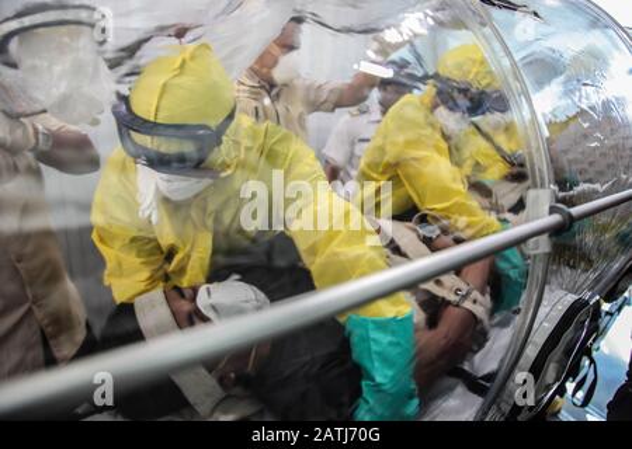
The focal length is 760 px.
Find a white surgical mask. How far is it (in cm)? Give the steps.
Pixel: (165, 188)
Endpoints: (138, 195), (212, 180)
Apparent size = √((212 - 138)² + (195 - 180)²) = 76 px
Real size ≈ 13.2 cm
Distance = focal length × real size / apparent size = 760 × 13.2 / 76 = 132.0 cm
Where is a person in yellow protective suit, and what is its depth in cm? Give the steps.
Pixel: (209, 209)
Endpoints: (117, 105), (417, 400)
Apparent size = √((417 - 117)² + (400 - 105)²) = 421 px
Real size ≈ 73.9 cm
Distance = focal length × real size / apparent size = 760 × 73.9 / 421 = 133.4 cm
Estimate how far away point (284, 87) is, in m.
1.466
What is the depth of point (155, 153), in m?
1.319
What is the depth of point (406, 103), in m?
1.561
